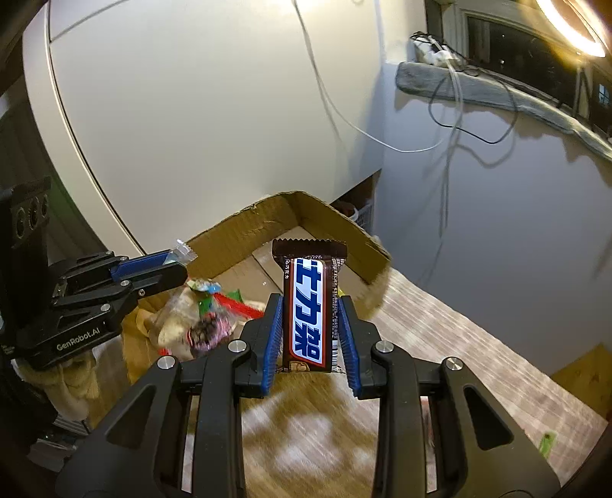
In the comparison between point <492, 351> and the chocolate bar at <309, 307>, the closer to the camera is the chocolate bar at <309, 307>.
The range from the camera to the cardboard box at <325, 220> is 269 millimetres.
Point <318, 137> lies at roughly 438 millimetres from the camera.
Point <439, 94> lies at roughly 384 millimetres from the camera.
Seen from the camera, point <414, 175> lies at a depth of 582 millimetres.
